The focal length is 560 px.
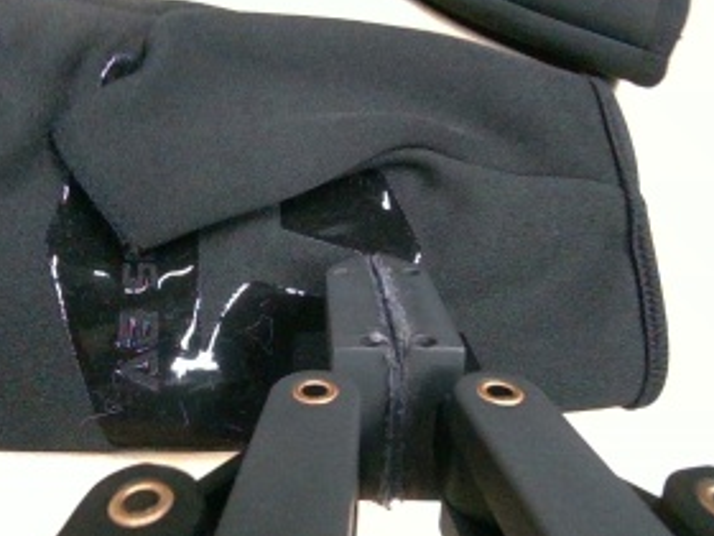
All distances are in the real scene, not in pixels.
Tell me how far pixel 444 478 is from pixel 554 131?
0.394 ft

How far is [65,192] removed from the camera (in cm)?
12.7

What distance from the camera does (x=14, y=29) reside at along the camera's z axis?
0.126m

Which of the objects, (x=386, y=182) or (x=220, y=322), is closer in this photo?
(x=220, y=322)

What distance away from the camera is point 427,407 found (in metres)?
0.084

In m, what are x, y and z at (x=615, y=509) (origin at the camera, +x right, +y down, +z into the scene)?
(0.025, 0.023, 0.055)

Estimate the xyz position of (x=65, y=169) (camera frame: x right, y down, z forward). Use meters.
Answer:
(-0.069, -0.023, 0.127)

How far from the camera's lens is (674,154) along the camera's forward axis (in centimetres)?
18.7

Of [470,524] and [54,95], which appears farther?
[54,95]

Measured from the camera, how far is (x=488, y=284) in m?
0.157

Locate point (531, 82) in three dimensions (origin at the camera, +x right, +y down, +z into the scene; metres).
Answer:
(0.051, -0.054, 0.164)

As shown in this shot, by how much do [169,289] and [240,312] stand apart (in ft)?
0.054

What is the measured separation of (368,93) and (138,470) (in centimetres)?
11.7

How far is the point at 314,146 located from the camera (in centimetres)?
13.0

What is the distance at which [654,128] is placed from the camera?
186 millimetres

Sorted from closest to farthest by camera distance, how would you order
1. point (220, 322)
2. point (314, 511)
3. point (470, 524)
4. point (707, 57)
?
point (314, 511) → point (470, 524) → point (220, 322) → point (707, 57)

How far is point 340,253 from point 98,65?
7.4 centimetres

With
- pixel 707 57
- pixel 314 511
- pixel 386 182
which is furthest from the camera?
pixel 707 57

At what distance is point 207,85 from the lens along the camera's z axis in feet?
0.449

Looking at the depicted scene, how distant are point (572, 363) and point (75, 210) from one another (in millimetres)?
141

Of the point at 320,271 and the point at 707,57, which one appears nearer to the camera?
the point at 320,271

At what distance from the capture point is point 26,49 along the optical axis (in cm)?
12.7

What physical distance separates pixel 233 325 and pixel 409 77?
0.280 ft
